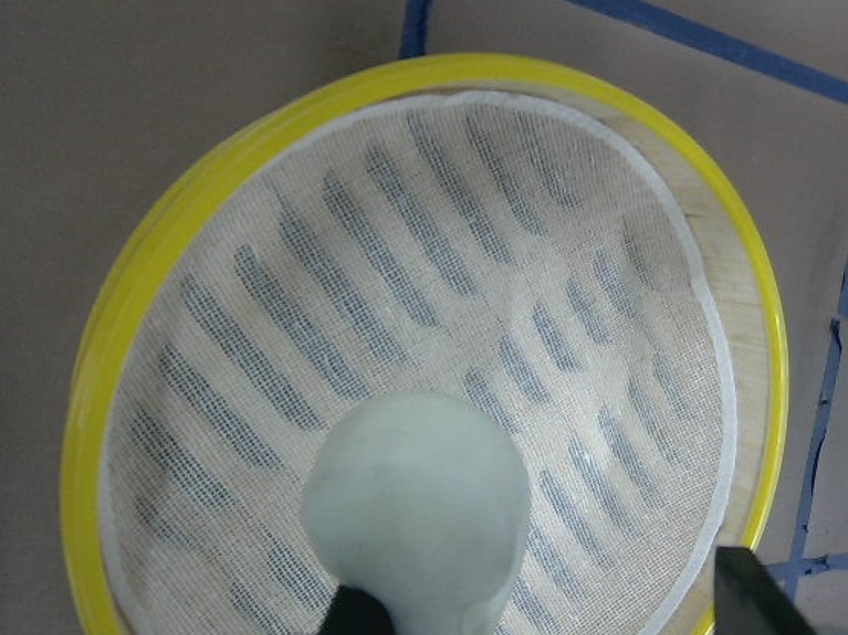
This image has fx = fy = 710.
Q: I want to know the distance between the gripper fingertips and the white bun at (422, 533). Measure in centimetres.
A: My estimate: 3.1 cm.
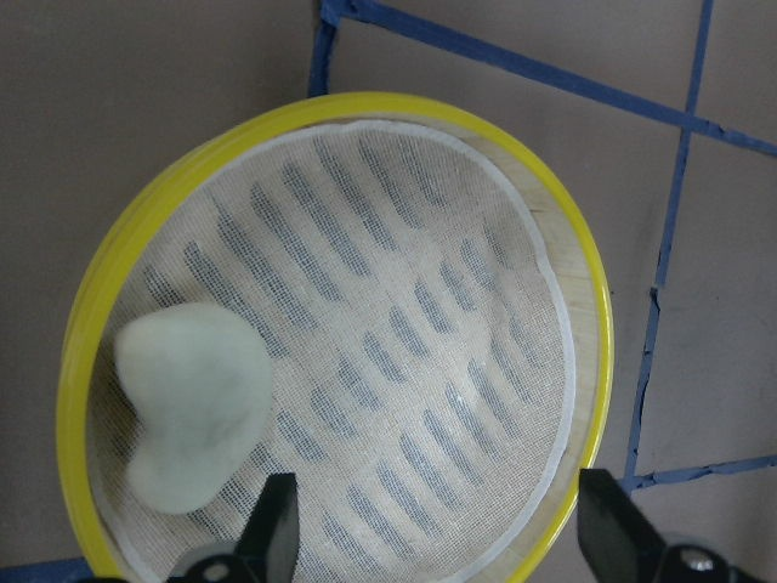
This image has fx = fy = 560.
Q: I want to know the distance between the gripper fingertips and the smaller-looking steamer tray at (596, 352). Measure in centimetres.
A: My estimate: 13.6 cm.
